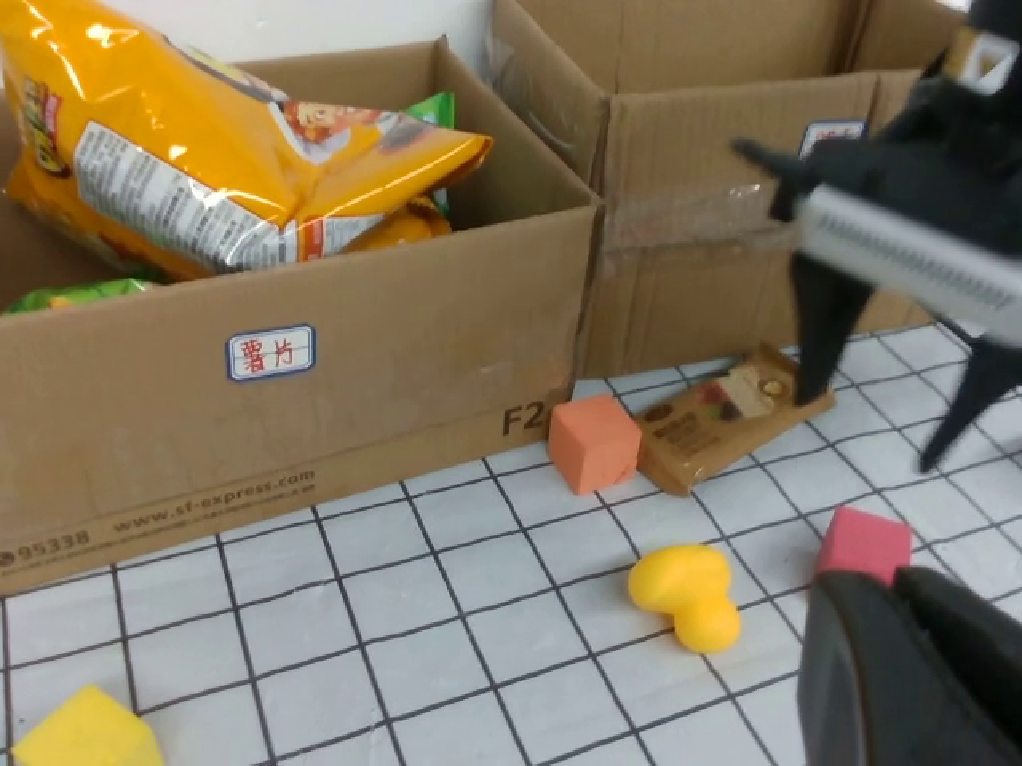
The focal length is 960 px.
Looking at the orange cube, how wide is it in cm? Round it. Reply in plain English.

That'd be about 5 cm.

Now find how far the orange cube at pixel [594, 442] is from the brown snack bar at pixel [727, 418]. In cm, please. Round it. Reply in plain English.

The distance is about 9 cm.

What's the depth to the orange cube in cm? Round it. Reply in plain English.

Depth: 51 cm.

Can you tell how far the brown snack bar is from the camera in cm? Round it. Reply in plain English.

Looks like 55 cm.

